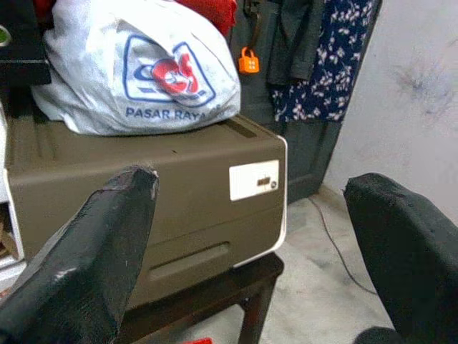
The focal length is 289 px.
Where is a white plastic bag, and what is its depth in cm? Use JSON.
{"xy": [137, 67], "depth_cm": 41.9}
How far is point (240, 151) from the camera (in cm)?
43.1
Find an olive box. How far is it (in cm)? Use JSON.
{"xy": [189, 193], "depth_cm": 39.5}
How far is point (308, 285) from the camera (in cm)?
107.7
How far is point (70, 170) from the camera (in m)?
0.32
